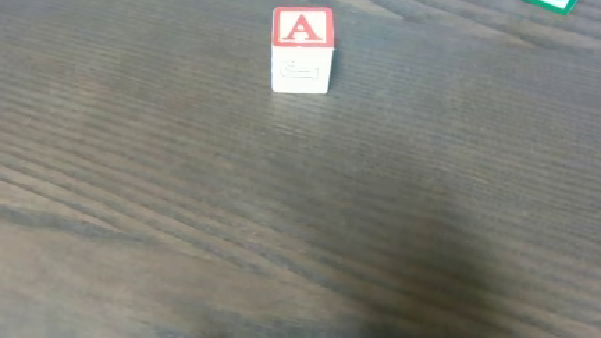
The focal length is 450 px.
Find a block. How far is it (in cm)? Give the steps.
Position in the image: (301, 24)
Edges: (302, 7), (302, 92)
Size in the image = 92 - 7 = 85 px
Actual size ~ 4.1 cm
Depth = focal length * actual size / size in the image = 450 * 4.1 / 85 = 21.7 cm
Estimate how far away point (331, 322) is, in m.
0.18
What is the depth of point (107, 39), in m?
0.27
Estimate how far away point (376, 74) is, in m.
0.25
